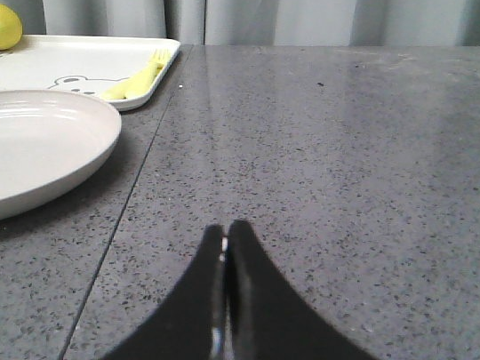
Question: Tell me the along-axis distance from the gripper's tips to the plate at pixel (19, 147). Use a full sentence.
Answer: Along the gripper's pointing direction, the plate at pixel (19, 147) lies ahead of the fingertips by 22.9 centimetres.

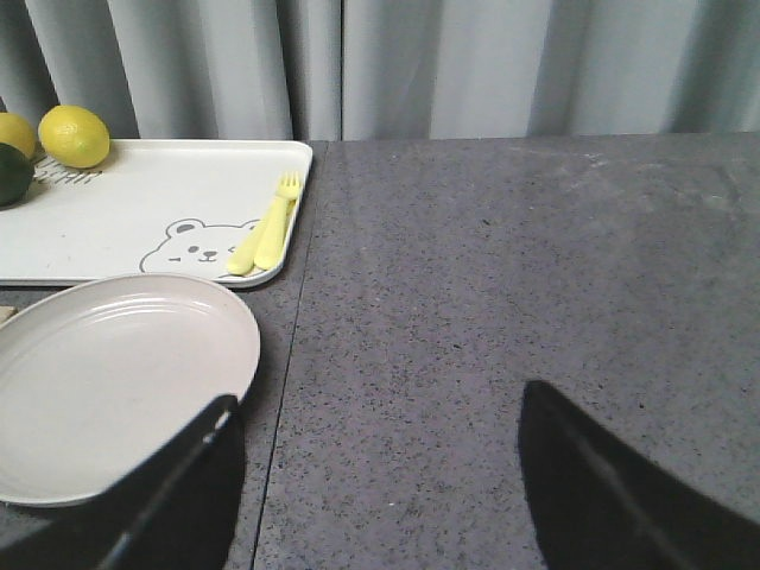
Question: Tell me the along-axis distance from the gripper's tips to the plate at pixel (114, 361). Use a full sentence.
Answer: Along the gripper's pointing direction, the plate at pixel (114, 361) lies ahead of the fingertips by 27.5 centimetres.

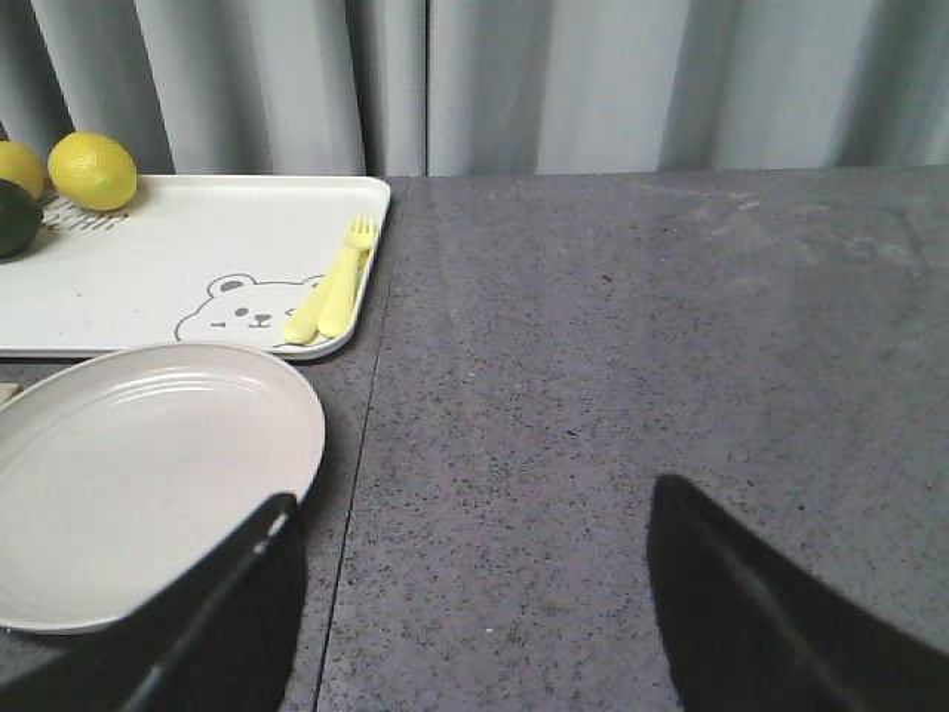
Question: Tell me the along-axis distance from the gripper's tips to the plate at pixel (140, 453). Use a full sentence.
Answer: Along the gripper's pointing direction, the plate at pixel (140, 453) lies ahead of the fingertips by 27.6 centimetres.

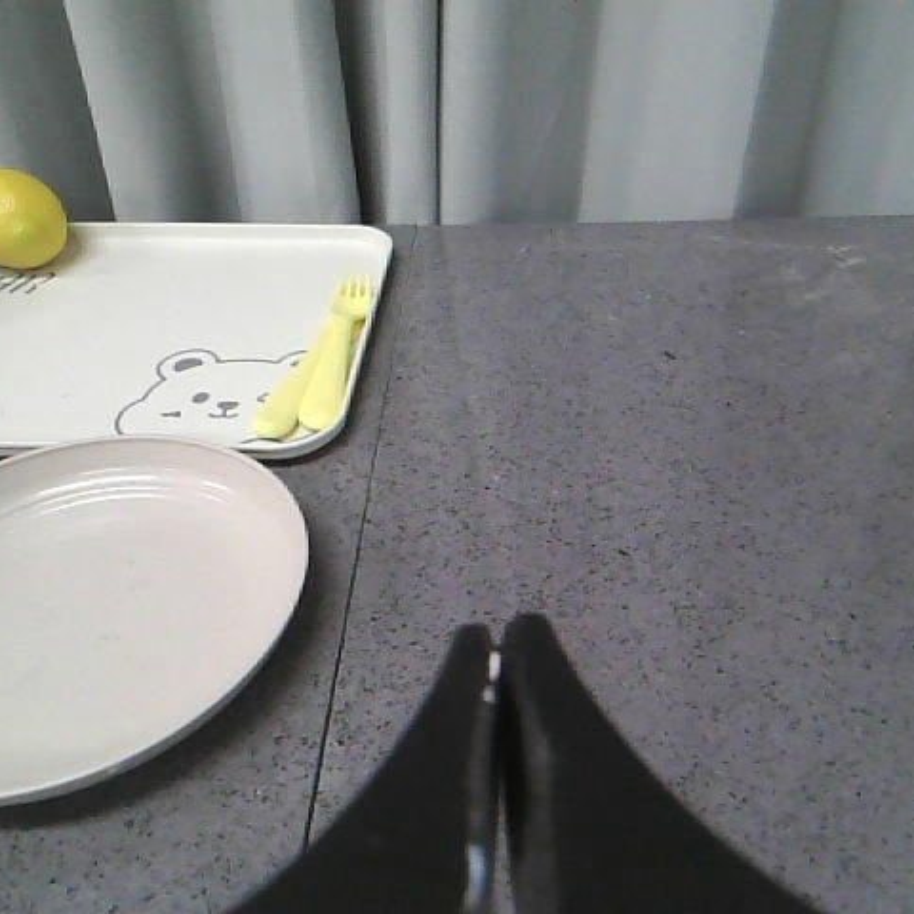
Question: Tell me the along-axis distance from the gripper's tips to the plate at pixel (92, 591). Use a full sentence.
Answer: Along the gripper's pointing direction, the plate at pixel (92, 591) lies ahead of the fingertips by 26.9 centimetres.

